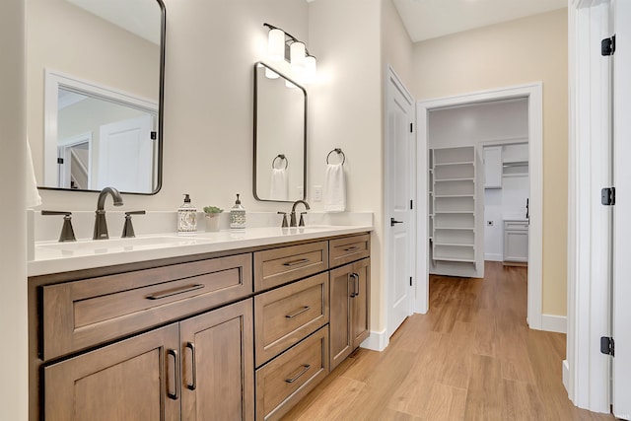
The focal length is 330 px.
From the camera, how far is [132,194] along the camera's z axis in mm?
1454

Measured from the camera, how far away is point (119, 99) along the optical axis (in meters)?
1.41

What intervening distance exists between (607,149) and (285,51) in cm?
207

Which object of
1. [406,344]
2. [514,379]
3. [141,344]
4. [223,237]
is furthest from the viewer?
[406,344]

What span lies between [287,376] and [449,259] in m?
4.19

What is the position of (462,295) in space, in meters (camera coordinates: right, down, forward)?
(1.77, 1.02, 3.92)

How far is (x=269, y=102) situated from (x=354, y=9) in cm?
100

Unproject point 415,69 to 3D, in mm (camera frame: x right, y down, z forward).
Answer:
(1034, -1457, 3379)

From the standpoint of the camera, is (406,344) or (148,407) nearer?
(148,407)

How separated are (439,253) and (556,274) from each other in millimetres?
2387

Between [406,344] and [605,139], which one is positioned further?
[406,344]

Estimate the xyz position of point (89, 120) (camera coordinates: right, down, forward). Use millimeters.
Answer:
(-908, -360, 1312)

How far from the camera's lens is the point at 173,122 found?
5.34ft

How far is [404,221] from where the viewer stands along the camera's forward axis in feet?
9.81

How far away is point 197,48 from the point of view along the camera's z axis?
5.75ft

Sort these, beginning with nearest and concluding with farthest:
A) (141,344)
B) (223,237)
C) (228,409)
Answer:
(141,344) → (228,409) → (223,237)

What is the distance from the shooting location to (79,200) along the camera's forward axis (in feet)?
4.20

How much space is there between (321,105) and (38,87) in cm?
185

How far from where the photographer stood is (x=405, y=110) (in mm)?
3062

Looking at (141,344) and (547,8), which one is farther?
(547,8)

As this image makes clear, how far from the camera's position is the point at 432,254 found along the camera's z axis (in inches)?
205

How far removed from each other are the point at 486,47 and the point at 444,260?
3.14 m

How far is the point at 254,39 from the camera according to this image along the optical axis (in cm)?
215
